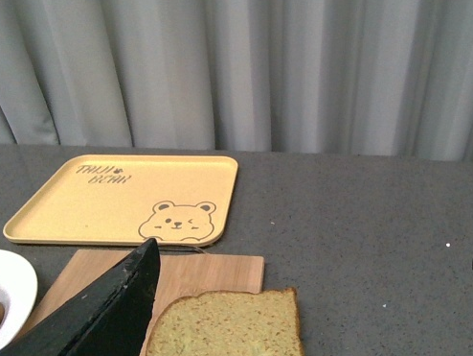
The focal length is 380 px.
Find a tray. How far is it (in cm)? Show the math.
Location: (101, 199)
Edges: (29, 198), (228, 201)
Size in pixels = √((228 - 29)² + (201 - 198)²) = 199 px
Physical size ≈ 30.4 cm
Distance from the camera = focal length × physical size / size in pixels = 380 × 30.4 / 199 = 58.1 cm
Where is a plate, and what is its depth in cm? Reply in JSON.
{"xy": [10, 277], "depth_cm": 42.9}
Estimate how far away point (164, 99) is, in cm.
68.0
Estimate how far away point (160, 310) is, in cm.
39.5
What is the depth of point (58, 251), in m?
0.495
